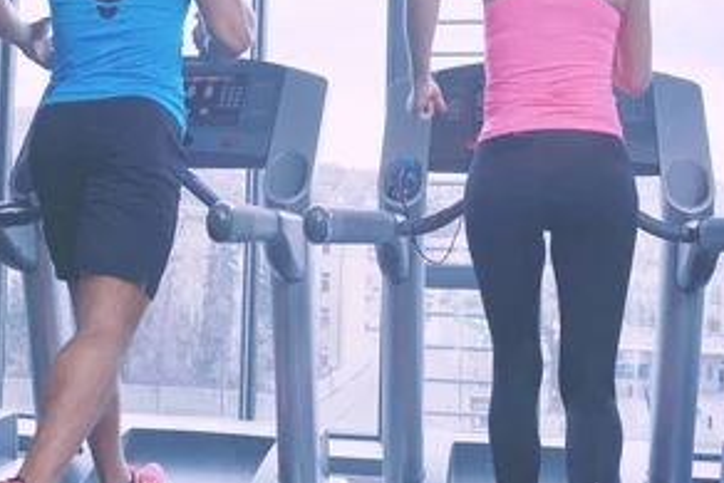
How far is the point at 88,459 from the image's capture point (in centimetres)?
312

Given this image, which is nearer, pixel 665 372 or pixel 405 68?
pixel 665 372

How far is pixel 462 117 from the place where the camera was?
110 inches

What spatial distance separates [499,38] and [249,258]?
238 cm

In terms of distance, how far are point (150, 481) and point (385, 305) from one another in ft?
2.70

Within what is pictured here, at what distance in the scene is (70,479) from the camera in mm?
2992

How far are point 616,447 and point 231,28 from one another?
1.16 metres

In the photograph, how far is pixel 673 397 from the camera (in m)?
2.82

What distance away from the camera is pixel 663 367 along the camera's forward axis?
2821mm

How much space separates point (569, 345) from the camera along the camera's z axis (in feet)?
6.46

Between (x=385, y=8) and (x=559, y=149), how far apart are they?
2376 millimetres

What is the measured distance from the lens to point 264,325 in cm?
418

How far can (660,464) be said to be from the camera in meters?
2.87

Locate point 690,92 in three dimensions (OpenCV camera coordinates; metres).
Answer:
(0.93, -0.42, 2.74)

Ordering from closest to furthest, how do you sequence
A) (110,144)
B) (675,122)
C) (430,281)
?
(110,144) → (675,122) → (430,281)

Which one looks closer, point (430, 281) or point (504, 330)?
point (504, 330)

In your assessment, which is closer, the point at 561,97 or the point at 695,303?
the point at 561,97

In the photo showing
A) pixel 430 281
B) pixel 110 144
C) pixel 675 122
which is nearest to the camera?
pixel 110 144

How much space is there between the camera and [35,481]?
65.6 inches

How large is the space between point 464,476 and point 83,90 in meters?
2.02

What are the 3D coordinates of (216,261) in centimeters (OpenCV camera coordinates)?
(-64, 9, 426)

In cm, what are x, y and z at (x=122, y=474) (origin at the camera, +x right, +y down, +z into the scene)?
(-61, 60, 248)

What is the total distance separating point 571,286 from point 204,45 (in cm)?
96
